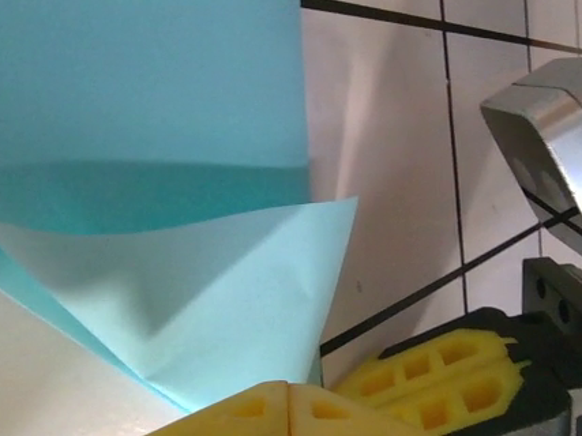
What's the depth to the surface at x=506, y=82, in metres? 0.266 metres
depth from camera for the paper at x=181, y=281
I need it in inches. 4.6 inches
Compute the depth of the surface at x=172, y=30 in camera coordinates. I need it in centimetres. 11.8 centimetres
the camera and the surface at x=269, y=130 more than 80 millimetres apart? yes
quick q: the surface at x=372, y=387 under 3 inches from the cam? no
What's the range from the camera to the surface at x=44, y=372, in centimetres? 9.8 centimetres
